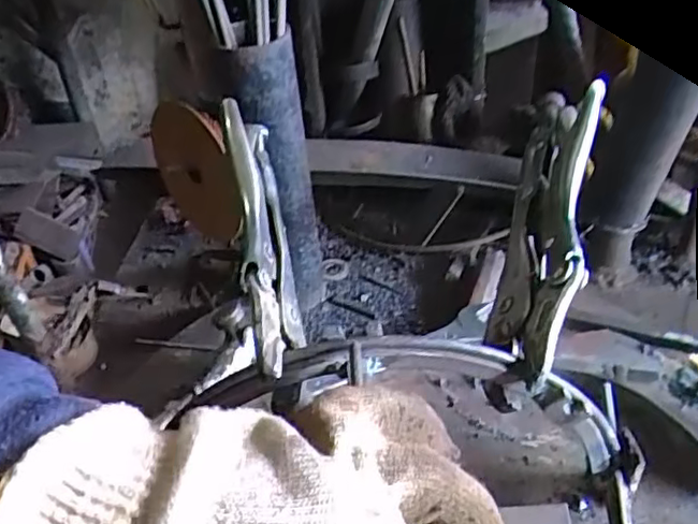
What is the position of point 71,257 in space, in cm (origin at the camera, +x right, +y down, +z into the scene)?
(-71.4, -1.2, 178.4)

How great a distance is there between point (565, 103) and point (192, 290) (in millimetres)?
333

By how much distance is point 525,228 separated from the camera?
405 millimetres

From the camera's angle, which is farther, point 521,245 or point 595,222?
point 595,222

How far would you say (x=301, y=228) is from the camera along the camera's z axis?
1.706 ft

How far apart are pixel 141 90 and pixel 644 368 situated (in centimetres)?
202.8

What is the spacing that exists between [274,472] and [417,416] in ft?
0.248

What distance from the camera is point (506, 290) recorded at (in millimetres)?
380

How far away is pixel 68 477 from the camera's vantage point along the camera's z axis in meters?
0.206

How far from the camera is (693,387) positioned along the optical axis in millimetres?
437

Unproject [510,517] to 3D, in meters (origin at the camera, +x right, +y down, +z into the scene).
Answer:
(0.063, 0.100, 0.272)

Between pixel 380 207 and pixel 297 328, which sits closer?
pixel 297 328

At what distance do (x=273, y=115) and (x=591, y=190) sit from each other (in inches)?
10.68

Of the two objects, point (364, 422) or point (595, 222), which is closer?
point (364, 422)

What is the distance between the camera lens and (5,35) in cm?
185.2

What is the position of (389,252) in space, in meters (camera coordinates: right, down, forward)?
(0.036, -0.008, 0.615)

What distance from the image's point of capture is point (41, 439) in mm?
210

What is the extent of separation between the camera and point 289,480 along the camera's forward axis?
0.214 meters

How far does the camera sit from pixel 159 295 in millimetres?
593

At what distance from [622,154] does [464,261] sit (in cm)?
14.9

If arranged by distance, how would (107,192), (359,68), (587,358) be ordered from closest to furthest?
(587,358) → (359,68) → (107,192)

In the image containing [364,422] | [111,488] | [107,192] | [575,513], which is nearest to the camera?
[111,488]

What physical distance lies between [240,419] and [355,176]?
0.346 m
